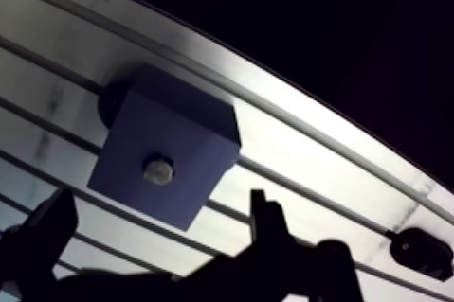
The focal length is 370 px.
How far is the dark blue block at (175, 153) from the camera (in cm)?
22.7
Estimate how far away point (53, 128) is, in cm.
28.5
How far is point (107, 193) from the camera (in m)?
0.228
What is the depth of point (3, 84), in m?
0.259
